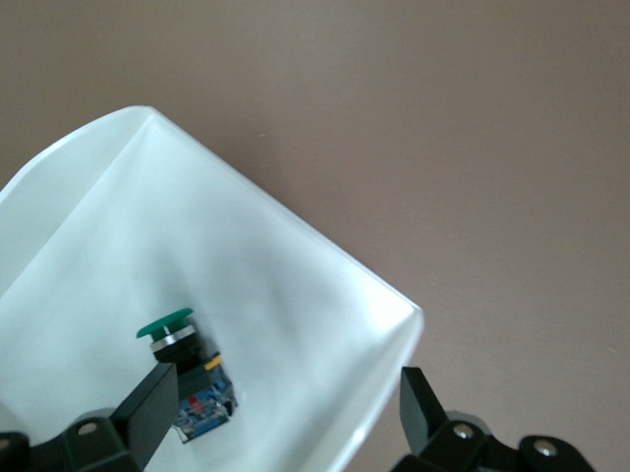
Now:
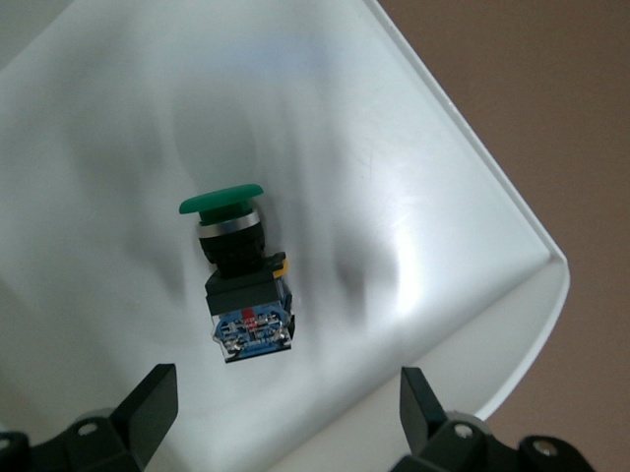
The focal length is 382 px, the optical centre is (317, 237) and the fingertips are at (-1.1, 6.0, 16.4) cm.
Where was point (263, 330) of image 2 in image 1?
[205, 411]
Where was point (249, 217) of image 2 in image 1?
[185, 330]
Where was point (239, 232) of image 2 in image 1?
[178, 342]
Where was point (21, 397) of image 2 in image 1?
out of view
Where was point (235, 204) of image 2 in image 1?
[173, 323]
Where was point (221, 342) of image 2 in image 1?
[178, 428]
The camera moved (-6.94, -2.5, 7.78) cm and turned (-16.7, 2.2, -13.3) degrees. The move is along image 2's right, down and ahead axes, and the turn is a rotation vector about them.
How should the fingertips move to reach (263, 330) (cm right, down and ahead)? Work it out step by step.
In image 1: (205, 411)
Lens distortion: small
With the camera's turn undone = (205, 411) rotated by (16.7, -2.2, 13.3) degrees = (175, 262)
Disparity in x = 175 - 263 = -88 px
Pixels from centre = 175 - 317 = -142 px
Depth = (focal length · move right - pixels from centre · move ahead) / disparity = (382 · (-6.94) - (-142) · 7.78) / (-88) = (-2651.08 - (-1104.76)) / (-88) = -1546.32 / (-88) = 17.6 cm
Right of the camera = (x - centre x) · depth / focal length = (263 - 317) · 17.6 / 382 = -2.5 cm
Down from the camera = (y - centre y) · depth / focal length = (330 - 237) · 17.6 / 382 = 4.3 cm
Offset = (right, down, depth) - fingertips = (-2.5, 4.3, 17.6) - (-1.1, 6.0, 16.4) = (-1.4, -1.7, 1.2) cm
Would the fingertips close on that exact spot? maybe
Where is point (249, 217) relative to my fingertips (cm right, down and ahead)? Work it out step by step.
In image 1: (185, 330)
Lens distortion: small
With the camera's turn undone = (185, 330) rotated by (16.7, -2.2, 13.3) degrees = (166, 184)
Disparity in x = 166 - 249 = -83 px
Pixels from centre = 166 - 317 = -151 px
Depth = (focal length · move right - pixels from centre · move ahead) / disparity = (382 · (-6.94) - (-151) · 7.78) / (-83) = (-2651.08 - (-1174.78)) / (-83) = -1476.3 / (-83) = 17.8 cm
Right of the camera = (x - centre x) · depth / focal length = (249 - 317) · 17.8 / 382 = -3.2 cm
Down from the camera = (y - centre y) · depth / focal length = (217 - 237) · 17.8 / 382 = -0.9 cm
Offset = (right, down, depth) - fingertips = (-3.2, -0.9, 17.8) - (-1.1, 6.0, 16.4) = (-2.1, -6.9, 1.4) cm
Would the fingertips close on that exact spot? no
